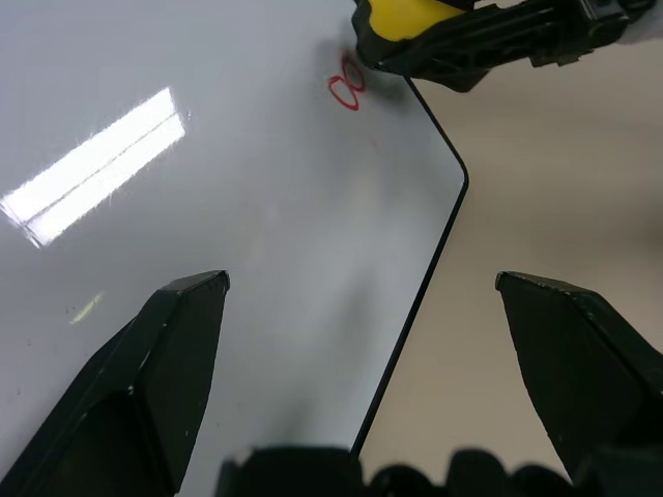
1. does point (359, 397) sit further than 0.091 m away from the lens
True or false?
true
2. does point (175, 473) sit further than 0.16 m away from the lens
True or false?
false
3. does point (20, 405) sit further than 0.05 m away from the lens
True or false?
true
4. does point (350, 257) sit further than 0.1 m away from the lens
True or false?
true
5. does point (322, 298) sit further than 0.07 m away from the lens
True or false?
true
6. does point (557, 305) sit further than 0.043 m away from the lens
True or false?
true
